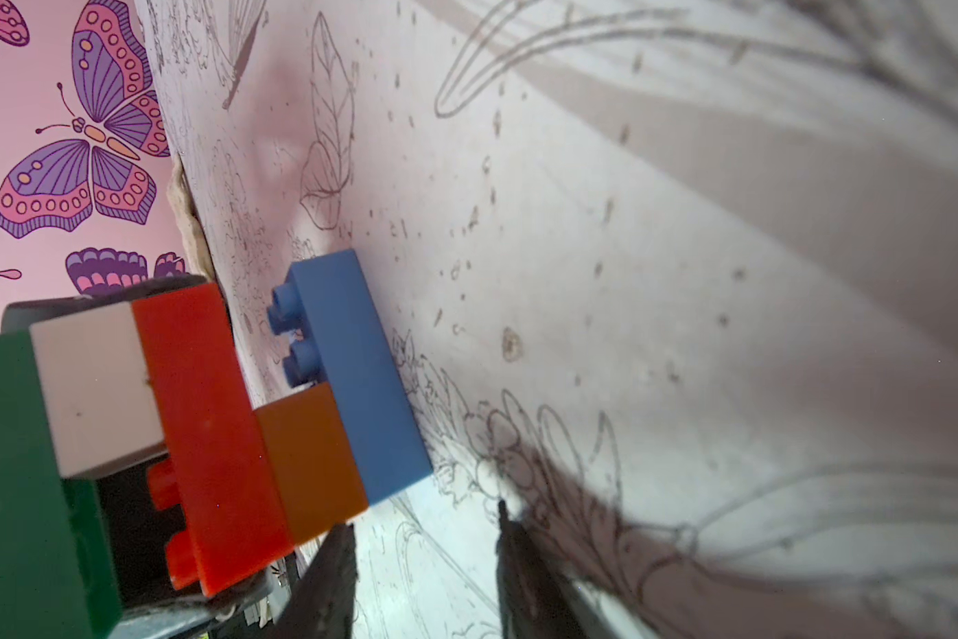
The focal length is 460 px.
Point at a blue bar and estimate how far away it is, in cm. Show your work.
Pixel: (353, 383)
Endpoints: (301, 261), (386, 496)
Apparent size = √((386 - 301)² + (496 - 261)²) = 250 px
Physical size ≈ 6.2 cm
Distance = focal length · physical size / apparent size = 460 · 6.2 / 250 = 11.4 cm
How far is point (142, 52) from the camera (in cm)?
59.7
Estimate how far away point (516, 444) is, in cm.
8.9
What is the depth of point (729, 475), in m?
0.054
